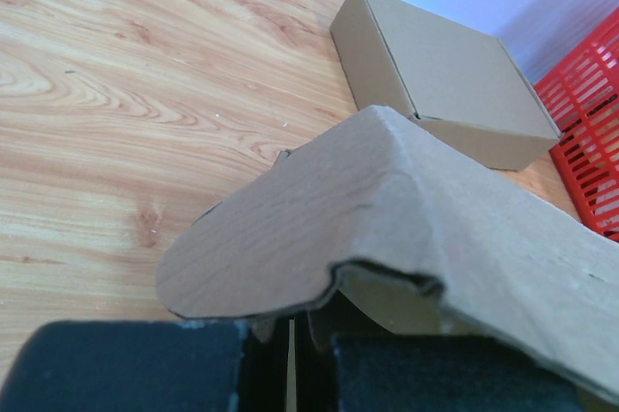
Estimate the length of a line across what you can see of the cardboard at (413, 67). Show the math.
Physical span: about 31.5 cm
Endpoints: (331, 30), (560, 133)
Apparent span = sqrt((560 - 331)^2 + (133 - 30)^2) = 251 px
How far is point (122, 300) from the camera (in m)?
0.22
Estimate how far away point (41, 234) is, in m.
0.21
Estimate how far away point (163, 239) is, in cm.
24.5
